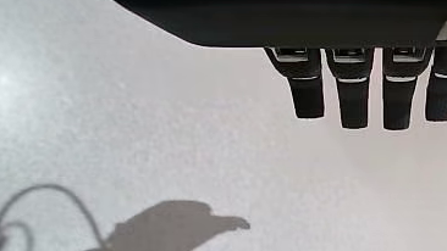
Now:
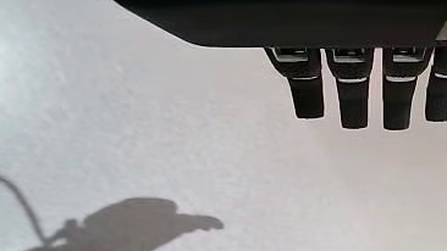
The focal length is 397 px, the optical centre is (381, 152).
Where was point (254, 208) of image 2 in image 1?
[271, 209]
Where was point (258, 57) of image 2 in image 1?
[258, 58]
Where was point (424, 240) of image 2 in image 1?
[445, 223]
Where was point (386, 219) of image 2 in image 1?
[405, 206]
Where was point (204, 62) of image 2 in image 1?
[207, 68]
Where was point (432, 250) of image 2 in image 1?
out of view
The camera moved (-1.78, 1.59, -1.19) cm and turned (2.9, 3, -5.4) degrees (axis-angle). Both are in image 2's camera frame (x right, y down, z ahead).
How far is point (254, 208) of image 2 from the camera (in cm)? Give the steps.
In image 1: (271, 209)
Lens distortion: small
Without the rotation = (271, 209) rotated by (-2.9, -3, 5.4) degrees = (241, 219)
Disparity in x = 241 - 254 = -13 px
Pixels from centre = 241 - 381 = -140 px
Depth = (focal length · move right - pixels from centre · move ahead) / disparity = (397 · (-1.78) - (-140) · (-1.19)) / (-13) = (-706.66 - 166.6) / (-13) = -873.26 / (-13) = 67.2 cm
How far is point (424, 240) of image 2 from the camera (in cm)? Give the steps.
In image 1: (445, 223)
Lens distortion: small
Without the rotation = (445, 223) rotated by (-2.9, -3, 5.4) degrees = (417, 248)
Disparity in y = 248 - 240 = 8 px, too small to triangulate
Depth by eye ≈ 91.8 cm
